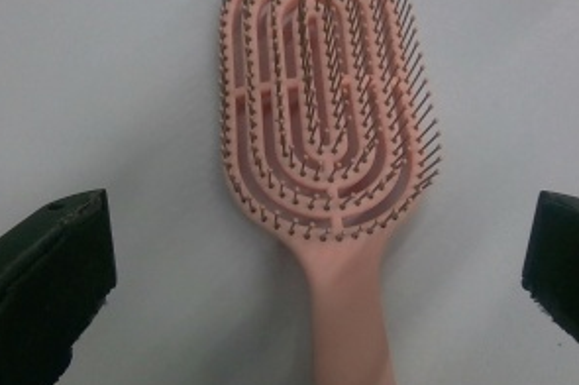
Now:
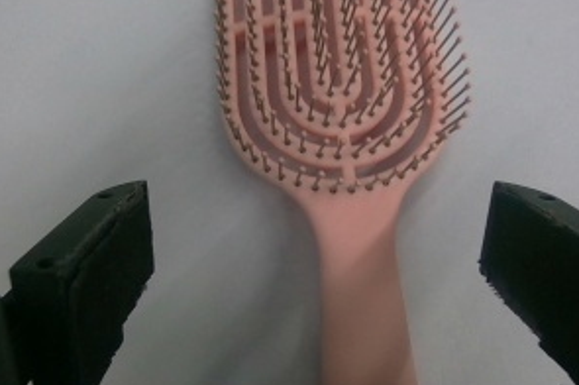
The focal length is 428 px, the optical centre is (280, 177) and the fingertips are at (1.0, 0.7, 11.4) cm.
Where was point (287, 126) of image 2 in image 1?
[282, 181]
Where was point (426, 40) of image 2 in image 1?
[404, 104]
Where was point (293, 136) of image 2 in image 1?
[287, 190]
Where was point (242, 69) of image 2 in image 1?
[242, 128]
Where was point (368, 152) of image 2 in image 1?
[353, 204]
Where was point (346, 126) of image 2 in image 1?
[334, 181]
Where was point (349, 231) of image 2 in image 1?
[337, 275]
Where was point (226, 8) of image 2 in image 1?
[228, 75]
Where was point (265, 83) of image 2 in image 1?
[263, 142]
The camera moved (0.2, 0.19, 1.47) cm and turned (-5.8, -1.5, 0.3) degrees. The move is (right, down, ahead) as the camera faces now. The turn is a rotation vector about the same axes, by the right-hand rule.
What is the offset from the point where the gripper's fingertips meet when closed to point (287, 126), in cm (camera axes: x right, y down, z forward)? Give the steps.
Match in image 1: (282, 181)
Lens distortion: small, but the point shifts too little to triangulate reliably
Depth: about 13.1 cm
Right of the camera = (x - centre x) * depth / focal length = (287 - 280) * 13.1 / 428 = 0.2 cm
Down from the camera = (y - centre y) * depth / focal length = (126 - 177) * 13.1 / 428 = -1.6 cm
Offset = (right, down, depth) - fingertips = (0.2, -1.6, 13.1) - (1.0, 0.7, 11.4) = (-0.8, -2.3, 1.7) cm
Would the fingertips close on that exact spot? no
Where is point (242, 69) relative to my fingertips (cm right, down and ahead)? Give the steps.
Match in image 1: (242, 128)
Lens distortion: small
Without the rotation = (242, 128) rotated by (5.8, 1.5, -0.3) degrees = (252, 84)
Disparity in y = 84 - 69 = 15 px
Pixels from centre = 84 - 177 = -93 px
Depth = (focal length * move down - pixels from centre * move ahead) / disparity = (428 * 0.19 - (-93) * 1.47) / 15 = (81.32 - (-136.71)) / 15 = 218.03 / 15 = 14.5 cm
Right of the camera = (x - centre x) * depth / focal length = (242 - 280) * 14.5 / 428 = -1.3 cm
Down from the camera = (y - centre y) * depth / focal length = (69 - 177) * 14.5 / 428 = -3.7 cm
Offset = (right, down, depth) - fingertips = (-1.3, -3.7, 14.5) - (1.0, 0.7, 11.4) = (-2.3, -4.4, 3.1) cm
Would the fingertips close on that exact spot? no
